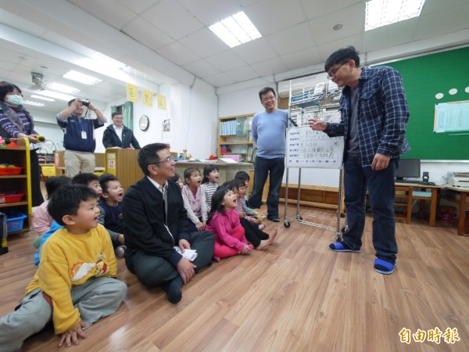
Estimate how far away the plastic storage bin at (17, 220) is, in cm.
166.2
